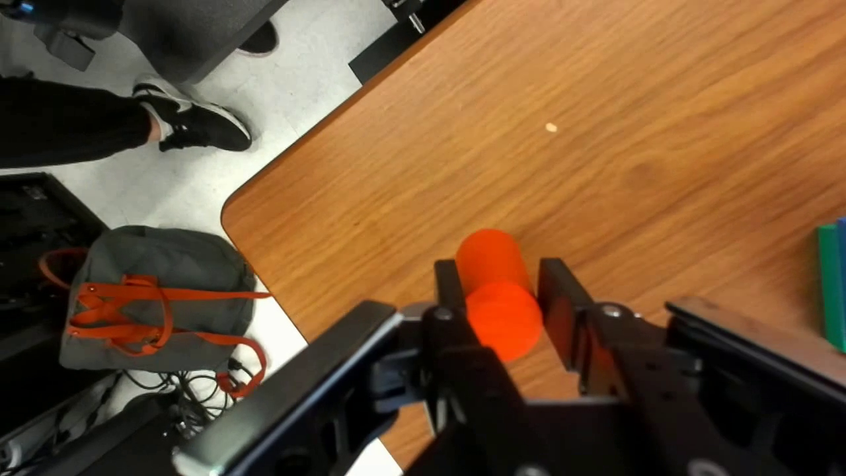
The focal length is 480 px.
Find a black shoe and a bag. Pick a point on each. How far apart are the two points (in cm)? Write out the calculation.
Black shoe: at (207, 126), depth ≈ 97.6 cm
Bag: at (160, 309), depth ≈ 98.2 cm
Offset in the image plane ≈ 38.2 cm
Depth offset = 98.2 - 97.6 = 0.6 cm
Distance = √(offset in the image plane² + depth offset²) = √(38.2² + 0.6²) = 38.2 cm
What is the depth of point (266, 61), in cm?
102.3
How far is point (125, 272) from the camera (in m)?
0.958
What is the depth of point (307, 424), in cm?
8.8
